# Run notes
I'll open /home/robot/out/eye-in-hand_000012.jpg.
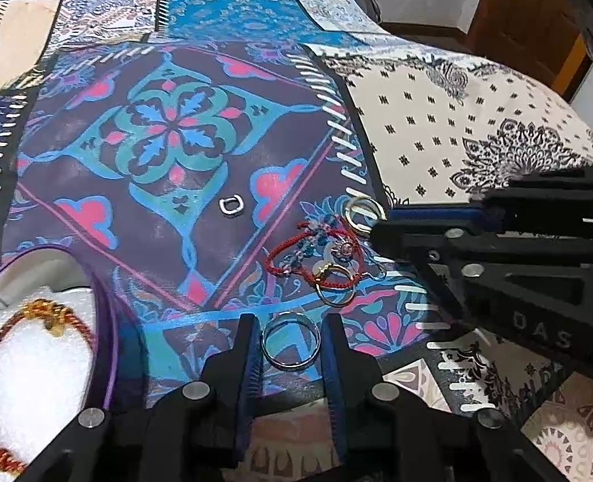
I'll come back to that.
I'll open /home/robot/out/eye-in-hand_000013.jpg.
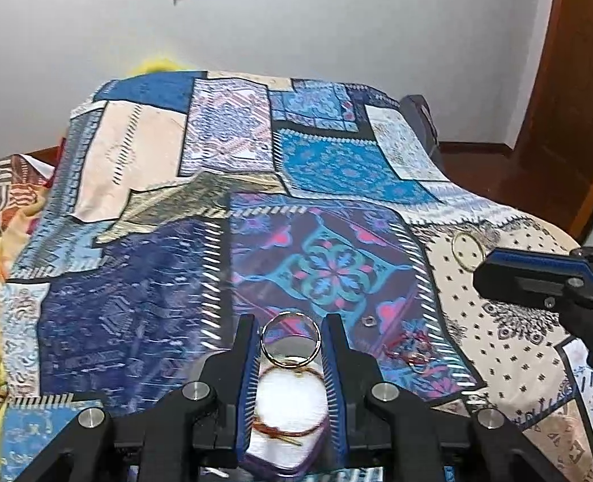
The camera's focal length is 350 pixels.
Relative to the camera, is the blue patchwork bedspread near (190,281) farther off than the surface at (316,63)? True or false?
false

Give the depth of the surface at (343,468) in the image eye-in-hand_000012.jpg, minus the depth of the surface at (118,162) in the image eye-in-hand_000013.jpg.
-41.2 centimeters

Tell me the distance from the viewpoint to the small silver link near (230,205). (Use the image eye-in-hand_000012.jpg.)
15.6 centimeters

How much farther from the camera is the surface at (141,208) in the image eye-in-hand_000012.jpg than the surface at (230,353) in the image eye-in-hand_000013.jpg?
4.9 centimeters

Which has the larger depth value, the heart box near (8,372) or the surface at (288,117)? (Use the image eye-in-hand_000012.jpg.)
the surface at (288,117)

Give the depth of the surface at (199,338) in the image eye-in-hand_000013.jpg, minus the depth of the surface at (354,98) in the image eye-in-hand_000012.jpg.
5.8 centimeters

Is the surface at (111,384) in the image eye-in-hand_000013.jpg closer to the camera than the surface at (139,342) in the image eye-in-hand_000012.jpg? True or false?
false

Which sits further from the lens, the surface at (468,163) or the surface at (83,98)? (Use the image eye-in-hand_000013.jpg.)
the surface at (468,163)

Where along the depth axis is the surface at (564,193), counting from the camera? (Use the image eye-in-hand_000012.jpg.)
11.3 centimeters

